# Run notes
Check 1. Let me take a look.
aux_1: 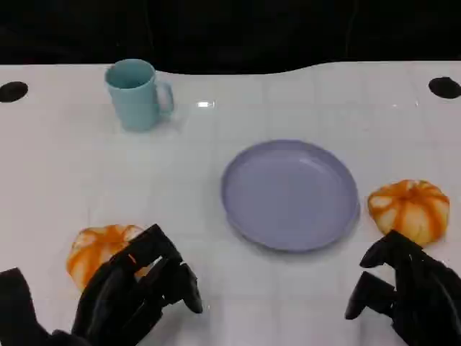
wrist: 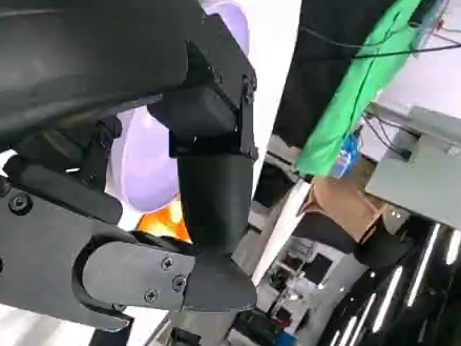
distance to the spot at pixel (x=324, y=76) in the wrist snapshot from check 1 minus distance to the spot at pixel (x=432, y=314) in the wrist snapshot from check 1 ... -4.13m
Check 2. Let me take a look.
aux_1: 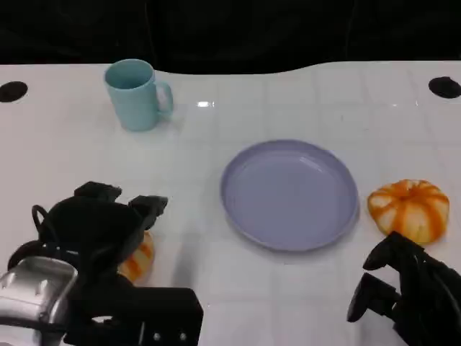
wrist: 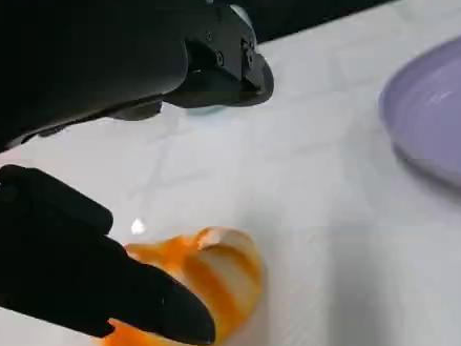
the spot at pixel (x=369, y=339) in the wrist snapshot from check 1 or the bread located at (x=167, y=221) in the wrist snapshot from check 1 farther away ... the spot at pixel (x=369, y=339) in the wrist snapshot from check 1
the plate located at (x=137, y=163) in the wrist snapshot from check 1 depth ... 0.38m
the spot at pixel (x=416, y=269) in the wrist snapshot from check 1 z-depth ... 5.39m
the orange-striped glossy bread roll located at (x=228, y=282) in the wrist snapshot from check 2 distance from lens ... 0.21m
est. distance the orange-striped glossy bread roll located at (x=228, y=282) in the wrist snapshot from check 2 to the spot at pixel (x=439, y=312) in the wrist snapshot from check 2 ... 0.10m
